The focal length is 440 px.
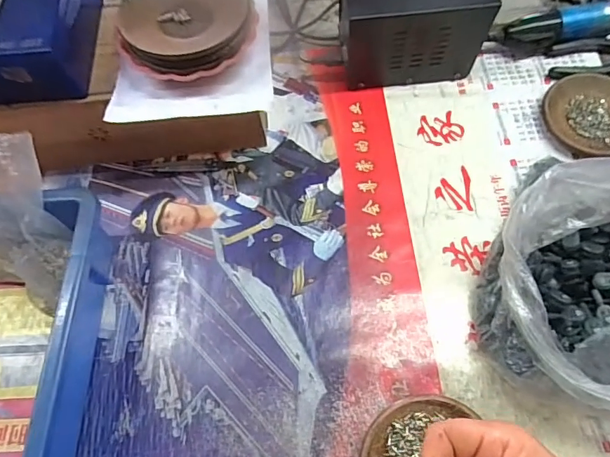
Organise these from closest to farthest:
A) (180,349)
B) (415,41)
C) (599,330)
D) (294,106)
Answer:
(599,330)
(180,349)
(415,41)
(294,106)

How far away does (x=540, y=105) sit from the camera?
0.518 m

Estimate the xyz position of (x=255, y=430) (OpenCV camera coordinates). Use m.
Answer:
(-0.043, 0.180, 0.387)

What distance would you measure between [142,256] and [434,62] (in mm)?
393

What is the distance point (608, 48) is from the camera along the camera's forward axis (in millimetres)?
542

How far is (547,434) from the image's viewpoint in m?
0.361

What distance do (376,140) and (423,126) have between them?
0.059 m

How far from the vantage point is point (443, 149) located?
1.673 feet

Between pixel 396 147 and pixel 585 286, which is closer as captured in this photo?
pixel 585 286

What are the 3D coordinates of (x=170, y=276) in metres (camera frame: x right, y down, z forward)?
(-0.137, 0.050, 0.465)

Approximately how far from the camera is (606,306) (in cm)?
36.9

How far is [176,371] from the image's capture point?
41.9 cm

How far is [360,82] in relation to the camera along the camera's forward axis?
54.4 cm

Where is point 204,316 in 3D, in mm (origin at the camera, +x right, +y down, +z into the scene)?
(-98, 87, 440)

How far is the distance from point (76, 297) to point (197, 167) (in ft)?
0.654

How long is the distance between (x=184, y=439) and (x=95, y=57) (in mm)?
376

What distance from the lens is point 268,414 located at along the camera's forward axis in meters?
0.392

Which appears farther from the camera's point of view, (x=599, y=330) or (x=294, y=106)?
(x=294, y=106)

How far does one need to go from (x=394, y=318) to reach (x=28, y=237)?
34.2cm

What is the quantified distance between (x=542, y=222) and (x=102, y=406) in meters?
0.433

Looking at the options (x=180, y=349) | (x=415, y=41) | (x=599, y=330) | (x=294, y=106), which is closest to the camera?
(x=599, y=330)

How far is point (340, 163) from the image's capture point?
0.511 metres
